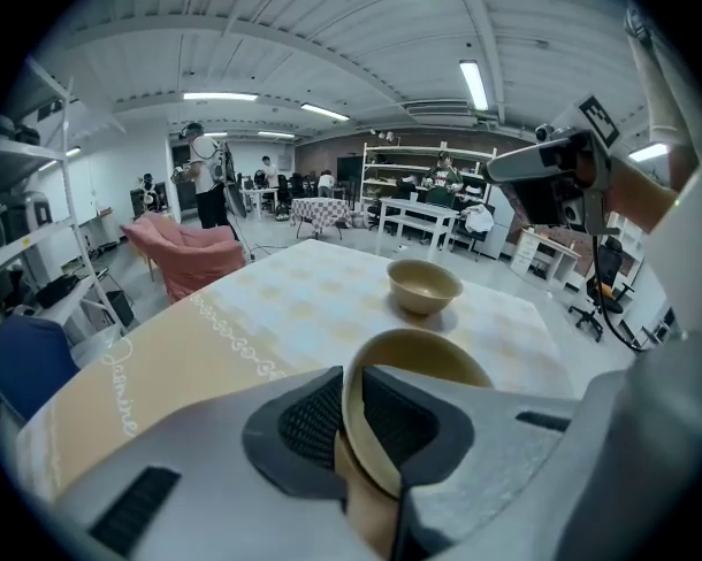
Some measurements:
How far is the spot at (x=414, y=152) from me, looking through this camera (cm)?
Estimated at 327.6 cm.
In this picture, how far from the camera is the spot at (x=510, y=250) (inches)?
About 115.1 in.
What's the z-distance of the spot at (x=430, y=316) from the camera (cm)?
Around 24.6 cm.
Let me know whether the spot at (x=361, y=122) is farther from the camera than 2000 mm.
Yes.
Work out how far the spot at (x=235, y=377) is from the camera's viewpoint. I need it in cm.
Estimated at 14.5 cm.
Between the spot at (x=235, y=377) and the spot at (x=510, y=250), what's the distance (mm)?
4558 mm or so.
